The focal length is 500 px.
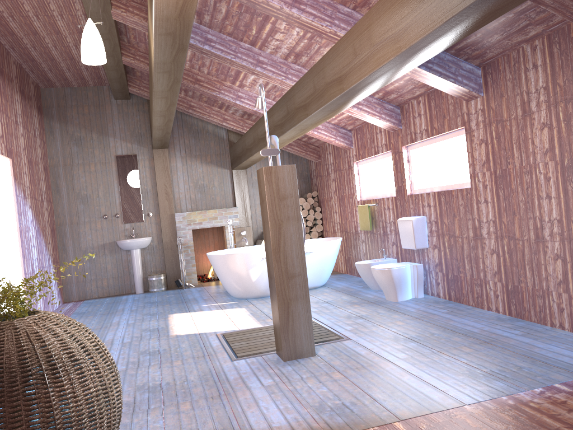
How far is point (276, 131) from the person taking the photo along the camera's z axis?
5.79m

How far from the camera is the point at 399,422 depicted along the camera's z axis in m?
2.53

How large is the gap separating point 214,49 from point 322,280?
3.41 meters

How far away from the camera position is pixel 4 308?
2364mm

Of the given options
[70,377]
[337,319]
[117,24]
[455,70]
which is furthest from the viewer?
[117,24]

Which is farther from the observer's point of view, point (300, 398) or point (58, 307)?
point (58, 307)

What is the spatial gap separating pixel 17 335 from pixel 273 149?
2.37m

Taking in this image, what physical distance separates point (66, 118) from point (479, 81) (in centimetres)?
682

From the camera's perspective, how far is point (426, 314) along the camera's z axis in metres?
4.77

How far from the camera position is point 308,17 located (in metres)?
4.01

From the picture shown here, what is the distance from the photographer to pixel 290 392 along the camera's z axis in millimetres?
3103

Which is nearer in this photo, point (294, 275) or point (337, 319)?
point (294, 275)

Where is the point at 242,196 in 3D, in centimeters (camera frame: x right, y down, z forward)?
(-82, -33, 912)

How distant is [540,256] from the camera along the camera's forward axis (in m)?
3.94

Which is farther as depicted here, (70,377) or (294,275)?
(294,275)

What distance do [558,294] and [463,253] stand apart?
121 cm

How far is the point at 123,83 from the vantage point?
25.4 ft

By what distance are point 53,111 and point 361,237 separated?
5567 mm

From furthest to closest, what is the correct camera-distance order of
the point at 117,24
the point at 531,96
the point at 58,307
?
the point at 58,307 > the point at 117,24 > the point at 531,96

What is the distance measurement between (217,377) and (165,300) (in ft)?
13.3

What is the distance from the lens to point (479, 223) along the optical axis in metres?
4.63

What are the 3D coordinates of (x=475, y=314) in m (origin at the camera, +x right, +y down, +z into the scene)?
(1.74, 0.91, 4.56)

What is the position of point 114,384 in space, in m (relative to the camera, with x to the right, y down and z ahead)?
(-0.93, 0.92, 2.70)
